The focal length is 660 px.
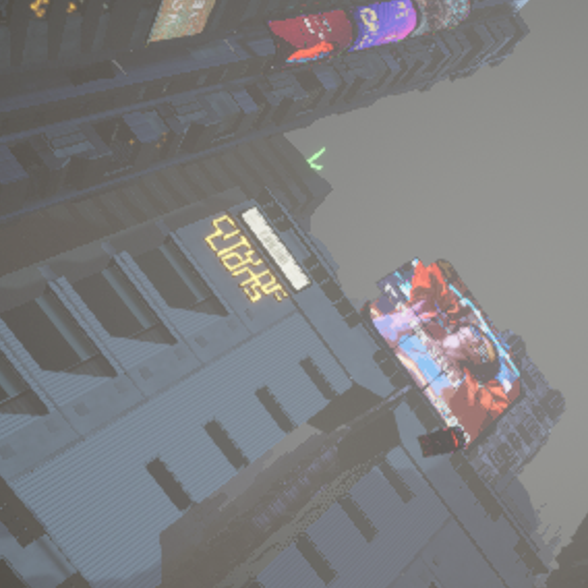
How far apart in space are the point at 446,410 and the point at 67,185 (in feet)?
135

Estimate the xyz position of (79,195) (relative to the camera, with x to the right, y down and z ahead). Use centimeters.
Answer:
(-1727, -744, 6119)

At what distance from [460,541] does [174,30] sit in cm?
5304

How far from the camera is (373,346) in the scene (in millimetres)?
69013

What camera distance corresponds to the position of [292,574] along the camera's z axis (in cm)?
5287

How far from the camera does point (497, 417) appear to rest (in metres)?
72.2

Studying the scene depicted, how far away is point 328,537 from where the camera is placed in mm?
55916

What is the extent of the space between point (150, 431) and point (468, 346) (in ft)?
127

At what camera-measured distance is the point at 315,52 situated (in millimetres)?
75996

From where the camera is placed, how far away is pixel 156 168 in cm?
6614

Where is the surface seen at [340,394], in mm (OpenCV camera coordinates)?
(4744, 10042, 64161)

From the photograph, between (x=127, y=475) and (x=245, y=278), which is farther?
(x=245, y=278)

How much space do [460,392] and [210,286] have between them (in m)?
29.3

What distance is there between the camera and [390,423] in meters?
66.4

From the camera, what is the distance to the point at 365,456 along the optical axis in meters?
69.8

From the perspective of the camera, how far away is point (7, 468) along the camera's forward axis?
48395 millimetres

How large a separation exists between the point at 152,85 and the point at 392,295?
30.3 m

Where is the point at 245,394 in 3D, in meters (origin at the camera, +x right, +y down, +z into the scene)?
(-4.06, 9.24, 59.54)

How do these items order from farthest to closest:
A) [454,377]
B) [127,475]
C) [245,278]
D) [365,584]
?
1. [454,377]
2. [245,278]
3. [365,584]
4. [127,475]

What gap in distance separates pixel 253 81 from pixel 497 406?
4263cm

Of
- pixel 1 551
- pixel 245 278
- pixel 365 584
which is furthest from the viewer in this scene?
pixel 245 278

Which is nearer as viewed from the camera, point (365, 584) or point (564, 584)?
point (365, 584)

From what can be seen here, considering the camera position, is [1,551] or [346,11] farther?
[346,11]
